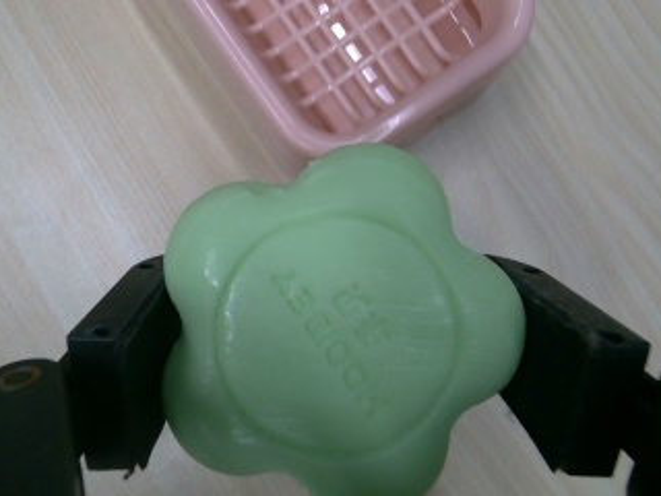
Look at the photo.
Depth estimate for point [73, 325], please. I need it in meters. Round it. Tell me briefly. It's roughly 0.15 m from the lens.
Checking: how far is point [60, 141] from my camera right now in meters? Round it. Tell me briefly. Roughly 0.15 m from the viewpoint.
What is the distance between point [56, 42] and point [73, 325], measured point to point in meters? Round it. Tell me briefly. Approximately 0.10 m.
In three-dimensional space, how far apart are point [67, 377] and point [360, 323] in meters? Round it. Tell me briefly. Around 0.04 m, point to point.
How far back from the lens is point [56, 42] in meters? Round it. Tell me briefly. Close to 0.15 m.
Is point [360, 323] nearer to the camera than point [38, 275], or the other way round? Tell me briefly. That's point [360, 323].
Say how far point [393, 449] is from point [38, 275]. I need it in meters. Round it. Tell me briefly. That's roughly 0.14 m.
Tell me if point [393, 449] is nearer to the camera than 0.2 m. Yes
